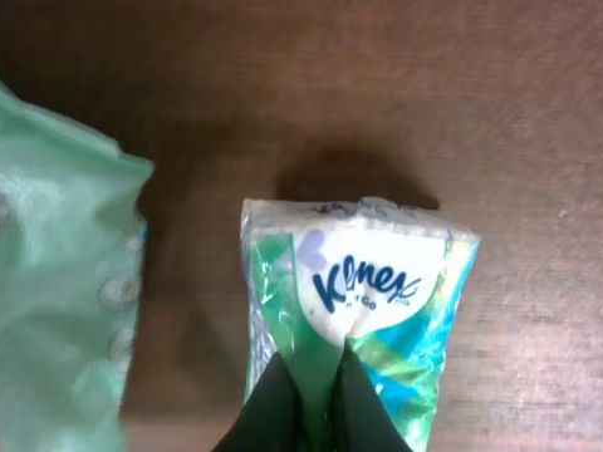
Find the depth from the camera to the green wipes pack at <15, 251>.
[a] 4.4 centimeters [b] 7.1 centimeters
[b]
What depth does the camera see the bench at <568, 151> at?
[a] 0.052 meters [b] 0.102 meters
[b]
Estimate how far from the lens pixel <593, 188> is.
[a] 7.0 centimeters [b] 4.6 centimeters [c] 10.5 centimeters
[c]
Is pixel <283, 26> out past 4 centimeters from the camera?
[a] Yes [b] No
[a]
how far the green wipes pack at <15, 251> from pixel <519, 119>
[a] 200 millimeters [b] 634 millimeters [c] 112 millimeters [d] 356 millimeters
[c]
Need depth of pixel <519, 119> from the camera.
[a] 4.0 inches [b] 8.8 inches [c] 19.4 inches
[a]
